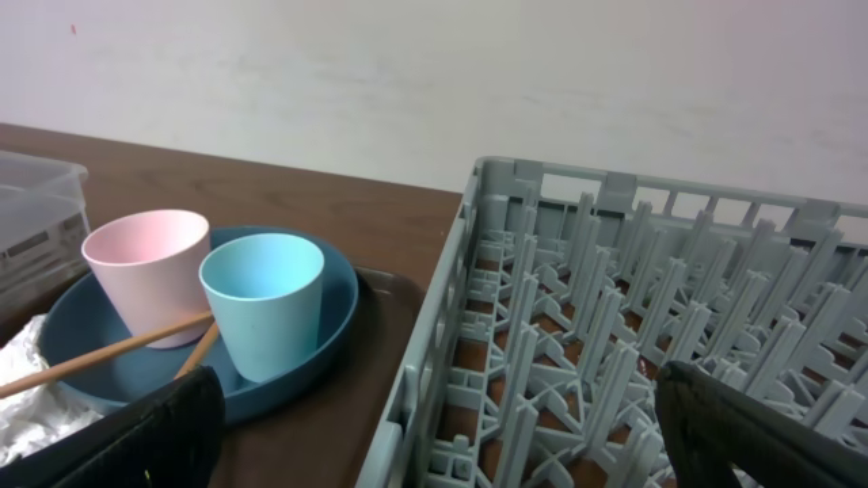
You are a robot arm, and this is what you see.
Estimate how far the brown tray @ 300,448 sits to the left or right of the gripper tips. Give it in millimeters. Left: 80 millimeters.
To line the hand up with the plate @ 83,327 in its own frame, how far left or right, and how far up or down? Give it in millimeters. Left: 239 millimeters / down: 106 millimeters.
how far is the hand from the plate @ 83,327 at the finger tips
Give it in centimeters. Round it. 31 centimeters.
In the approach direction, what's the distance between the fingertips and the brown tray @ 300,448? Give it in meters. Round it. 0.12 meters.
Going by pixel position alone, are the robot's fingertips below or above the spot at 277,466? Above.
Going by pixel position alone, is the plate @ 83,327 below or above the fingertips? Above.
